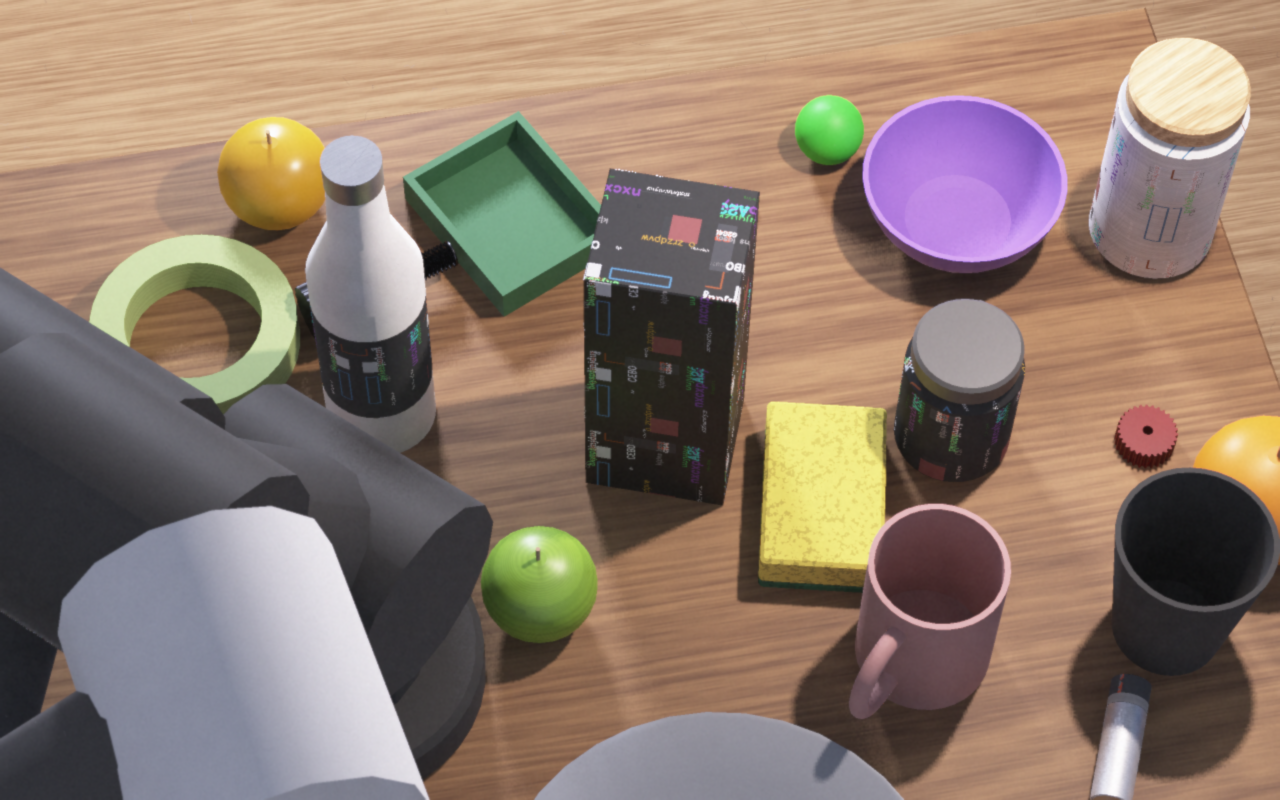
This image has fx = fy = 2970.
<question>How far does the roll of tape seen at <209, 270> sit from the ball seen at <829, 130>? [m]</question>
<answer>0.36 m</answer>
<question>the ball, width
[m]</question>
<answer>0.04 m</answer>
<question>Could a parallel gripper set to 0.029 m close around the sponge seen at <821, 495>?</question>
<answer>no</answer>
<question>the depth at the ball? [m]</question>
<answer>1.69 m</answer>
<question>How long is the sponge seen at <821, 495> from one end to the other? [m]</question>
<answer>0.10 m</answer>
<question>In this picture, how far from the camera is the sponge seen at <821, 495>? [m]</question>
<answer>1.57 m</answer>
